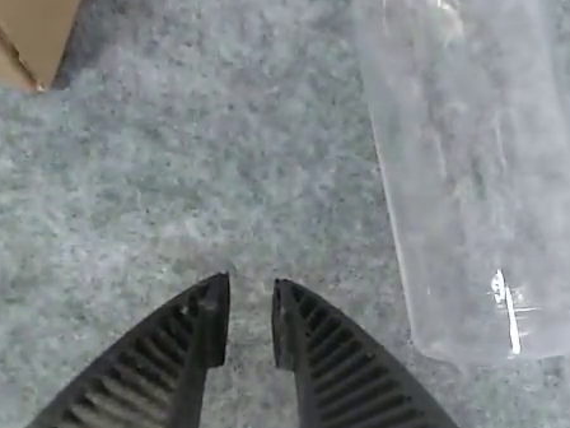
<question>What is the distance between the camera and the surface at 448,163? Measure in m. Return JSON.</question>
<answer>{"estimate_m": 0.153}</answer>
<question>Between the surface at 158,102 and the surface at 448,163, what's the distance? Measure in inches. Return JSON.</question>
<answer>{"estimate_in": 3.0}</answer>
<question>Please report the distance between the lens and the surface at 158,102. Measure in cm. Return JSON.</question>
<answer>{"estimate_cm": 14.2}</answer>
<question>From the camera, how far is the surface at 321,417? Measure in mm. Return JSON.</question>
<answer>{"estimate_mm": 94}</answer>
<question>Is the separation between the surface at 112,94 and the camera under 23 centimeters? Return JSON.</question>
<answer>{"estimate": true}</answer>
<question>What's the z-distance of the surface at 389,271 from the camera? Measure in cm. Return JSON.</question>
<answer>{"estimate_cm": 14.9}</answer>
